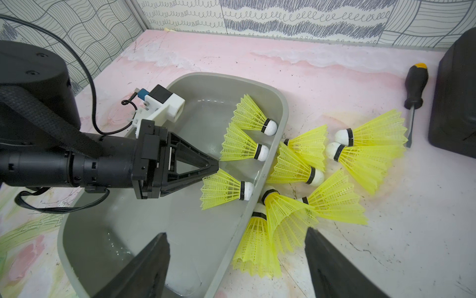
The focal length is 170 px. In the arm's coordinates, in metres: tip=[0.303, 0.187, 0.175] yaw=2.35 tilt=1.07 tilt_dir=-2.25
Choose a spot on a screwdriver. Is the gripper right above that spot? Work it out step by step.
Screwdriver: pixel (414, 85)
Spot straight below the gripper: (254, 253)
Error right in the picture ≈ 0.275 m
Error up in the picture ≈ 0.223 m
Picture right, in the arm's axes = (cos(yaw), sin(yaw)) = (cos(2.35), sin(2.35)) = (-0.703, 0.711)
Picture up, in the arm's axes = (-sin(yaw), cos(yaw)) = (-0.711, -0.703)
Move = error right × picture right + error up × picture up = 0.275 × (-0.703, 0.711) + 0.223 × (-0.711, -0.703) = (-0.352, 0.039) m
Target = tip + move = (0.303, 0.187) + (-0.352, 0.039) = (-0.049, 0.226) m
Length of the move = √((-0.352)² + 0.039²) = 0.354 m
Lined up (within 0.02 m)? 0.354 ≥ 0.02, so no
